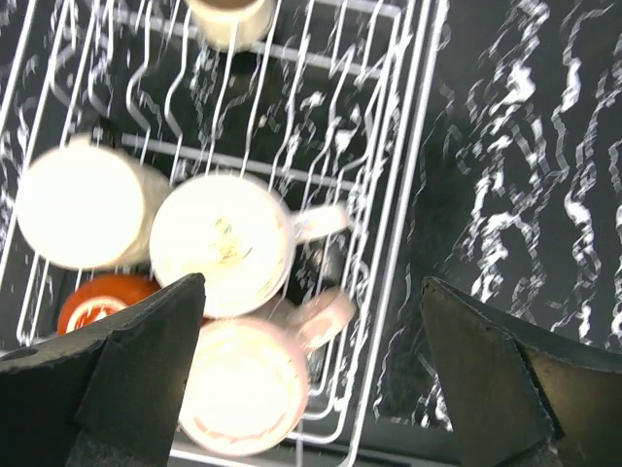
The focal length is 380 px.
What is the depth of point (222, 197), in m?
0.226
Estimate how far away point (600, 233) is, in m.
0.376
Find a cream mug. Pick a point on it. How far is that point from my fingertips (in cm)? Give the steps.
Where the fingertips would meet: at (310, 287), depth ≈ 14.9 cm
Cream mug: at (224, 229), depth ≈ 22.7 cm
Forward = object depth − fingertip depth = 22.7 − 14.9 = 7.8 cm
Right of the fingertips ≈ -5.2 cm
Down from the fingertips ≈ -2.4 cm
Total distance = √(forward² + right² + down²) = √(7.8² + (-5.2)² + (-2.4)²) = 9.7 cm
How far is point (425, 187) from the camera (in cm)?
37.1
